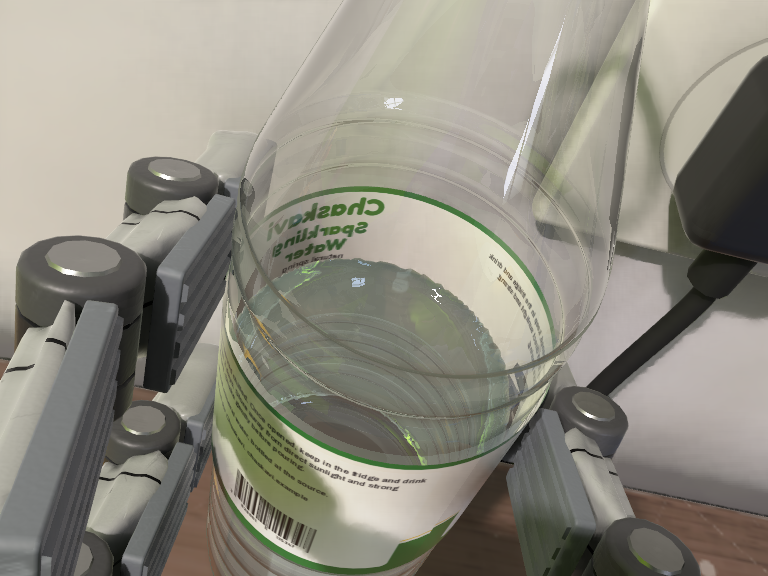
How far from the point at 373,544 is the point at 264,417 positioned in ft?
0.125

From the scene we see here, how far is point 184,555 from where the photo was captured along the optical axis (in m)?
0.217

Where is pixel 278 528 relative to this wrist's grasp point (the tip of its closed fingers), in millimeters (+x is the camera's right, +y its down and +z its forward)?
(-18, 30, -14)

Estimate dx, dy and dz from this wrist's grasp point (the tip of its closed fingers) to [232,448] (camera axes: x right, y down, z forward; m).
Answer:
(-0.026, 0.014, -0.017)

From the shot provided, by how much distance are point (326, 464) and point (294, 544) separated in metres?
0.035

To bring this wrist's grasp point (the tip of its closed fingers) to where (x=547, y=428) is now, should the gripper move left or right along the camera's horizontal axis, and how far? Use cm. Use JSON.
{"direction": "right", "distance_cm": 3.3}

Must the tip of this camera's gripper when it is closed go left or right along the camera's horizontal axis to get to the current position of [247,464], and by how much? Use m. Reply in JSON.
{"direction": "left", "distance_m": 0.023}

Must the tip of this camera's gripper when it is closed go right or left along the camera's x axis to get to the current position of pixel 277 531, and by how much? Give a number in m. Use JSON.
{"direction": "left", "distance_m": 0.018}

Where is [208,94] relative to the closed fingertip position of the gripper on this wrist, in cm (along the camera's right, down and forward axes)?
(-4.0, -6.4, 2.2)

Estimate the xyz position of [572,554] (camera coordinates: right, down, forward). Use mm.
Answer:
(30, 42, 114)

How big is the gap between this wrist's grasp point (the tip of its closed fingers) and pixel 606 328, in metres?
0.103

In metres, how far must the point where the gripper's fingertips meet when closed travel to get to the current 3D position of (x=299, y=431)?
0.043

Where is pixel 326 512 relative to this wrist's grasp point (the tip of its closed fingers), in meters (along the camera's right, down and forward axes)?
(-0.007, 0.023, -0.026)

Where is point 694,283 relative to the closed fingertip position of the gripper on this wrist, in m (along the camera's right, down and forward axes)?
(0.077, -0.018, 0.017)

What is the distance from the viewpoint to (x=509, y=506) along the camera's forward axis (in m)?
0.252

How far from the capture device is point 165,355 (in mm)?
98

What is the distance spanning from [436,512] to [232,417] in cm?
4.1

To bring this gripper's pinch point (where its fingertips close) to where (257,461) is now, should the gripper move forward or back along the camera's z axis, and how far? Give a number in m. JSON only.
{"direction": "back", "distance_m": 0.025}

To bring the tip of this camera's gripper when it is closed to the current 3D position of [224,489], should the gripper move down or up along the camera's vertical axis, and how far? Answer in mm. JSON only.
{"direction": "down", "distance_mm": 26}

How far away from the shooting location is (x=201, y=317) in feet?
0.360
